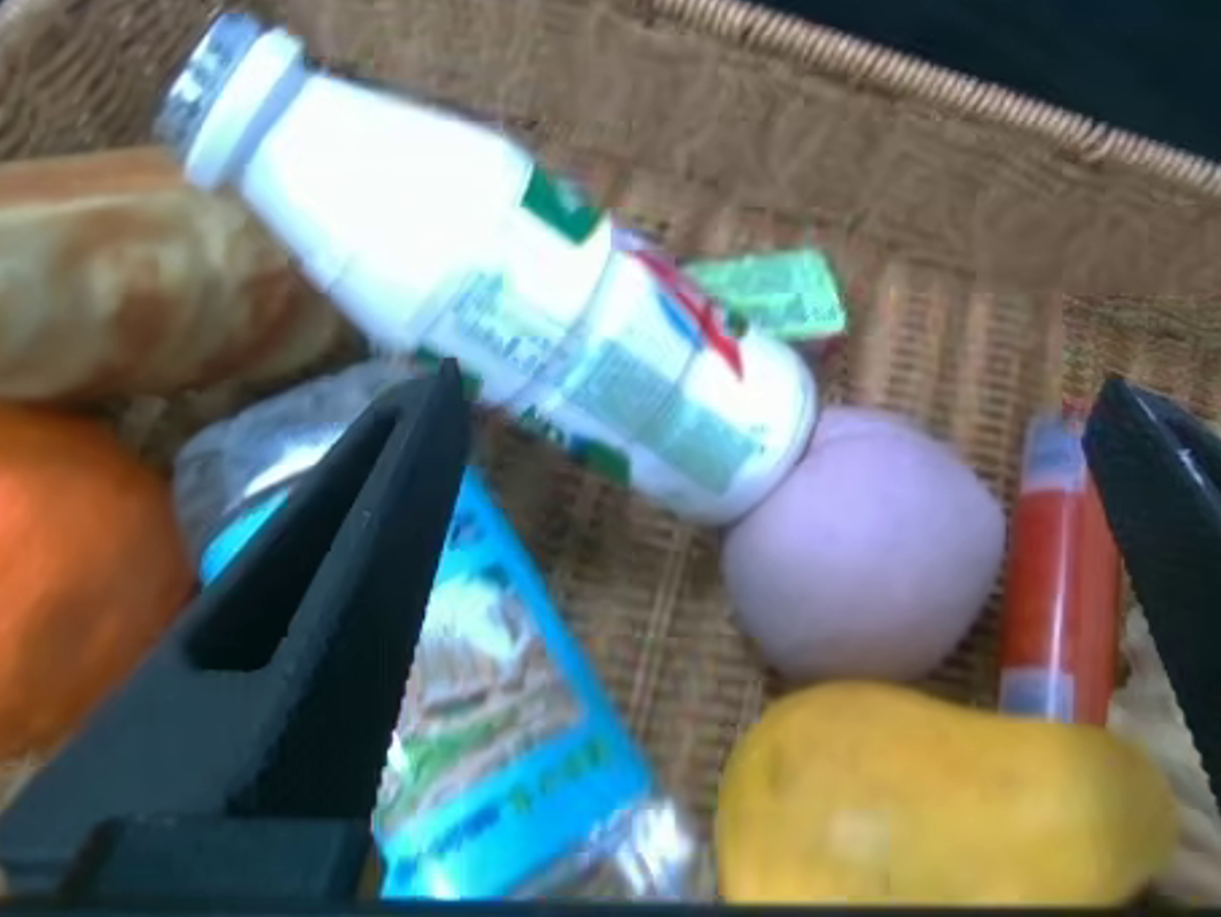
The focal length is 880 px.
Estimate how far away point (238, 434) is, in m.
0.173
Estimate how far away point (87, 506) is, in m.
0.155
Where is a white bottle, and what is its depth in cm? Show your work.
Location: (504, 289)
Edge pixels: (439, 354), (545, 169)
Apparent size = √((545 − 439)² + (354 − 169)²) = 213 px
Physical size ≈ 4.0 cm
Distance from the camera = focal length × physical size / apparent size = 880 × 4.0 / 213 = 16.5 cm
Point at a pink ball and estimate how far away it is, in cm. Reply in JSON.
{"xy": [867, 541], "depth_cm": 18.9}
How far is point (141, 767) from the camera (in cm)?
7.0
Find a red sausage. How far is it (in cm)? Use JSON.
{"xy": [1058, 582], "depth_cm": 22.6}
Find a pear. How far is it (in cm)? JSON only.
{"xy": [937, 797], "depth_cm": 15.7}
